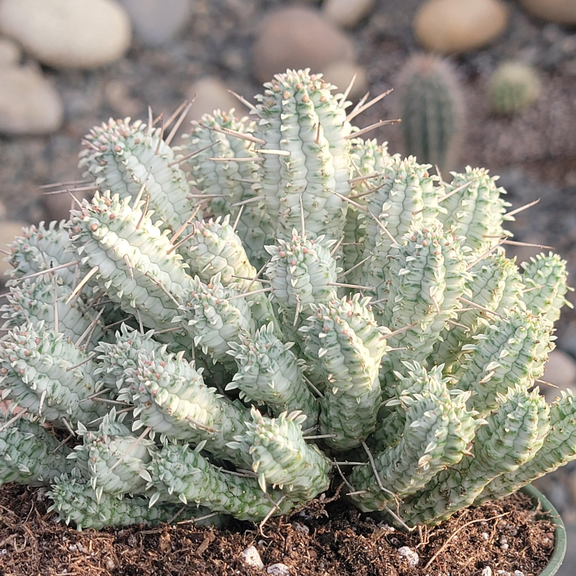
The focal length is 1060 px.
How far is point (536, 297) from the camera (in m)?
0.45
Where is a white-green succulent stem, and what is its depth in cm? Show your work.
Position in the image: (112, 508)
Edge pixels: (48, 495), (220, 522)
Span in pixels = √((220 - 48)² + (522 - 495)²) = 174 px
Physical span ≈ 7.0 cm
Distance = focal length × physical span / span in pixels = 1060 × 7.0 / 174 = 42.6 cm
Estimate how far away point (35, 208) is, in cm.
106.1
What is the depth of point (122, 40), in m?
1.14
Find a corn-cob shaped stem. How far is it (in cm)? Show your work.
Position in the image: (303, 154)
Edge pixels: (294, 70), (311, 236)
Span in pixels = √((311 - 294)² + (236 - 70)²) = 167 px
Physical span ≈ 6.8 cm
Distance = focal length × physical span / span in pixels = 1060 × 6.8 / 167 = 43.2 cm
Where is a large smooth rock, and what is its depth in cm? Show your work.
Position in the image: (298, 42)
Edge pixels: (252, 47), (349, 38)
Span in pixels = √((349 - 252)² + (47 - 38)²) = 97 px
Physical span ≈ 10.8 cm
Distance = focal length × physical span / span in pixels = 1060 × 10.8 / 97 = 118.0 cm
